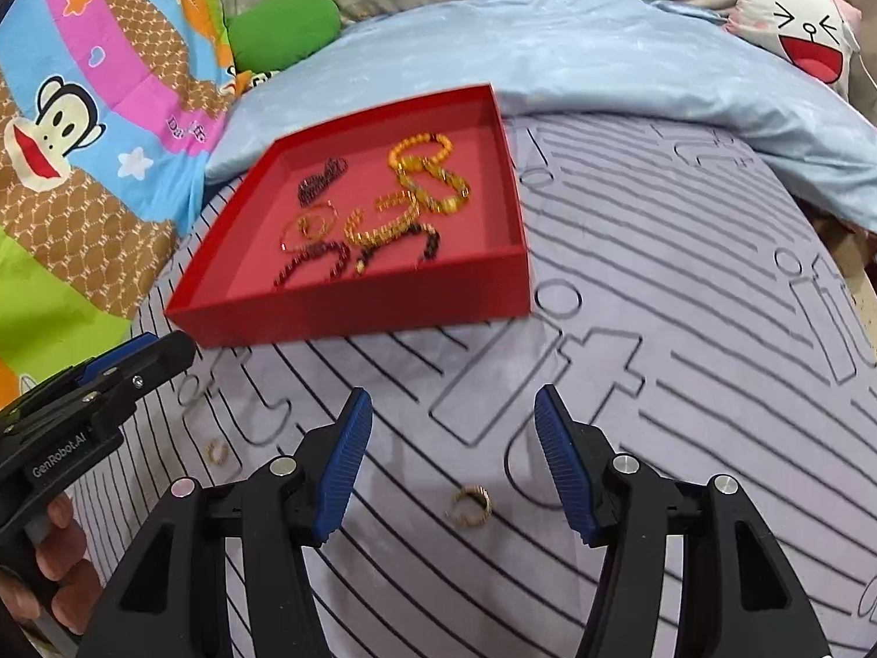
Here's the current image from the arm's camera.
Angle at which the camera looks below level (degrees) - 54°
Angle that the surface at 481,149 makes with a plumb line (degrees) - 89°
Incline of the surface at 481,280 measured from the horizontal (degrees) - 88°
